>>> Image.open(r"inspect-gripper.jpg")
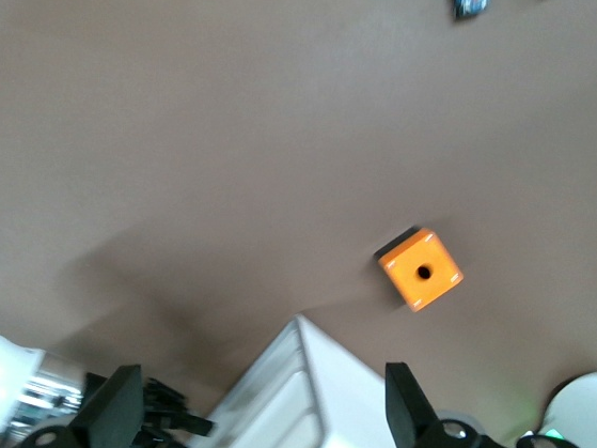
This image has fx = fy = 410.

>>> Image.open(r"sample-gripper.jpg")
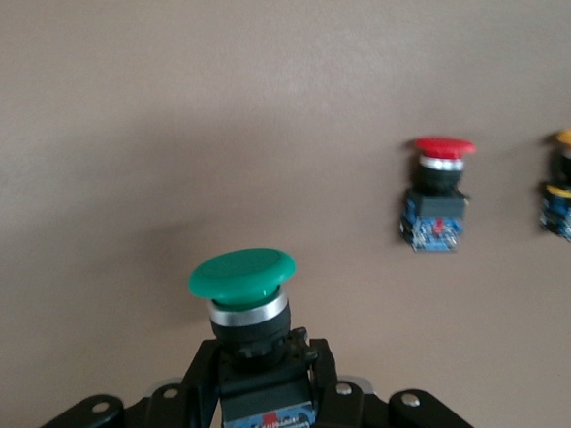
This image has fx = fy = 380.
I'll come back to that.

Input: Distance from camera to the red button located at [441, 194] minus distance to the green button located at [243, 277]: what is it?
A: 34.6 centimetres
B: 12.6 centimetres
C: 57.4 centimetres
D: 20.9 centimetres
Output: B: 12.6 centimetres
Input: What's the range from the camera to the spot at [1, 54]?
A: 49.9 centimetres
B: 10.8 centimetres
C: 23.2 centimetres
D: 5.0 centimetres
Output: C: 23.2 centimetres
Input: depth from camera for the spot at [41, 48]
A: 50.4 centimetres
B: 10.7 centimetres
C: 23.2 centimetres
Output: C: 23.2 centimetres
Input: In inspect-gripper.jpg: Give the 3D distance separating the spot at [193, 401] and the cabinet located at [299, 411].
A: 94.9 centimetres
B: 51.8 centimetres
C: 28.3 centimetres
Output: C: 28.3 centimetres
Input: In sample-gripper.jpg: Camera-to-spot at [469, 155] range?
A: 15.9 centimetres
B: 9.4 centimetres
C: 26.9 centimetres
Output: C: 26.9 centimetres
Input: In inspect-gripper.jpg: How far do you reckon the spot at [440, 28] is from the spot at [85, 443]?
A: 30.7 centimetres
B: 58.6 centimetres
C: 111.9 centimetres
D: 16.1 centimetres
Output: B: 58.6 centimetres
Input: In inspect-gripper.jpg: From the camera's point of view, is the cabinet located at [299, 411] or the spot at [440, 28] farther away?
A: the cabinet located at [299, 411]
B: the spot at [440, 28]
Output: B: the spot at [440, 28]
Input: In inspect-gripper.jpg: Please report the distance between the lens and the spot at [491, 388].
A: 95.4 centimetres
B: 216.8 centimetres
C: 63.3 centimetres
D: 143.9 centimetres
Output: C: 63.3 centimetres
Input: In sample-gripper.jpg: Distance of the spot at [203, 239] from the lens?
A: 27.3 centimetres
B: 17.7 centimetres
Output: A: 27.3 centimetres
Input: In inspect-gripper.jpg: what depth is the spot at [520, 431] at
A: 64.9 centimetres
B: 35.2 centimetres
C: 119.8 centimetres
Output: A: 64.9 centimetres
